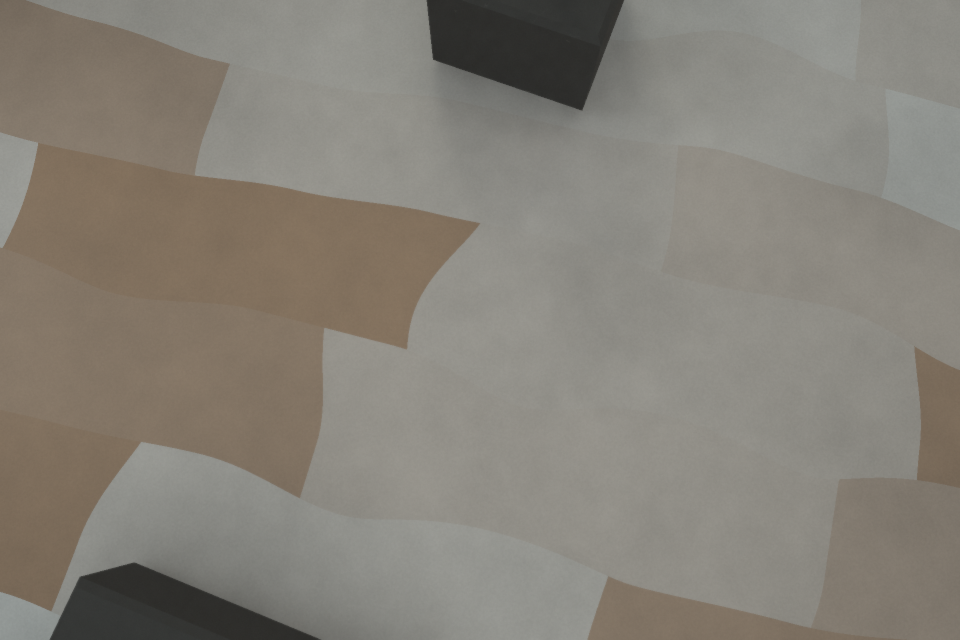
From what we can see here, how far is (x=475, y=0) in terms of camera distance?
20.9 cm

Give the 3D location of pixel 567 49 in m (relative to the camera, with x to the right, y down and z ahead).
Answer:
(0.027, -0.085, 0.214)

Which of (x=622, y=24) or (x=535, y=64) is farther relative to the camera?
(x=622, y=24)

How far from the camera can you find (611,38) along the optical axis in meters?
0.252

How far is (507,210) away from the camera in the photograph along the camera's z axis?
237 mm

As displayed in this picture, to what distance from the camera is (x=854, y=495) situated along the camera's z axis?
0.709 feet

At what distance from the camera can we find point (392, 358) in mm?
225

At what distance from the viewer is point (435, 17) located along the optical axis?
223mm

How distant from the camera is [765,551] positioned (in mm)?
212

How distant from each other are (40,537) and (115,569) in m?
0.036

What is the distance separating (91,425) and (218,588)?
0.067 m

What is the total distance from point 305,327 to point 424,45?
113mm

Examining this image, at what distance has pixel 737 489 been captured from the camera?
0.216 m

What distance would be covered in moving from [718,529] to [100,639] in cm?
17.8

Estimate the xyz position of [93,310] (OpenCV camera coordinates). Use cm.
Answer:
(-13.0, -0.3, 22.8)

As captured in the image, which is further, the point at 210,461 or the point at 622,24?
the point at 622,24

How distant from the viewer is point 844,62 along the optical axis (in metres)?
0.250

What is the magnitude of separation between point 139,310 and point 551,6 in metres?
0.166

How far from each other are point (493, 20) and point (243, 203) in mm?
105

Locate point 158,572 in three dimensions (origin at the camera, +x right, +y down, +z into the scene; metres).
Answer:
(-0.098, 0.077, 0.208)
